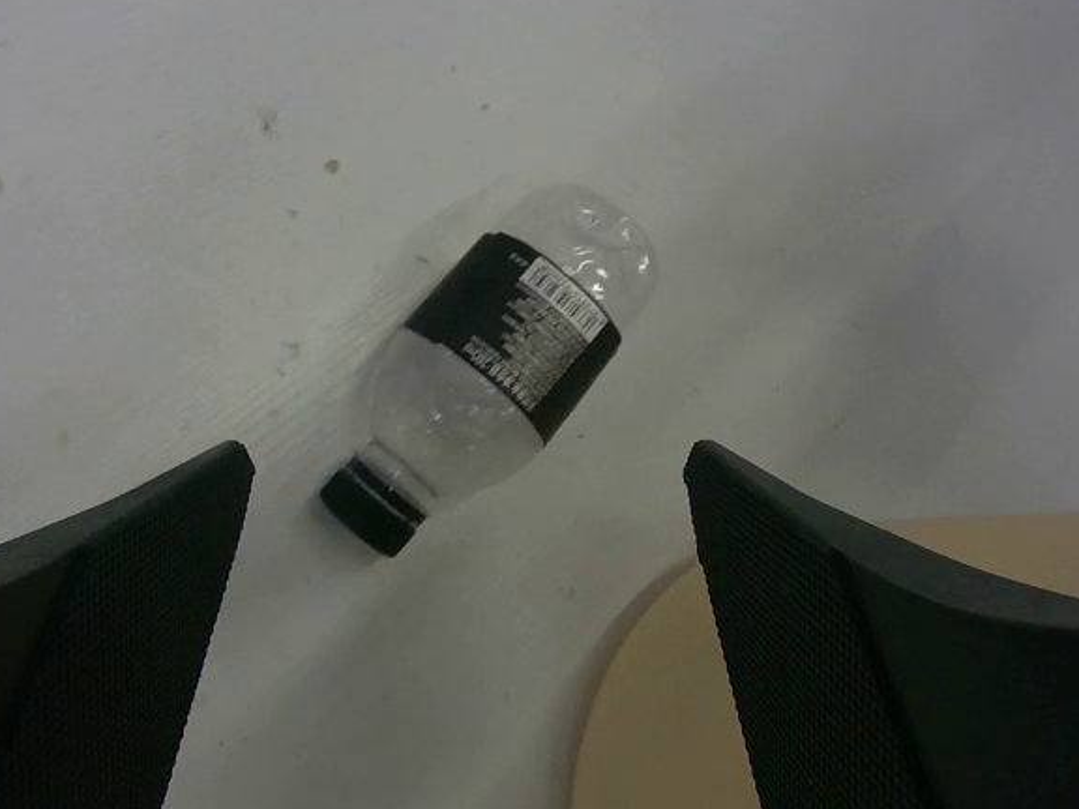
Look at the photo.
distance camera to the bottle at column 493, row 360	21.7 centimetres
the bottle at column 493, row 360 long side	13.2 centimetres
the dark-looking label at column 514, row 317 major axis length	5.6 centimetres
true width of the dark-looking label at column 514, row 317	4.0 centimetres
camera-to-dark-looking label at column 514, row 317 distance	22.0 centimetres
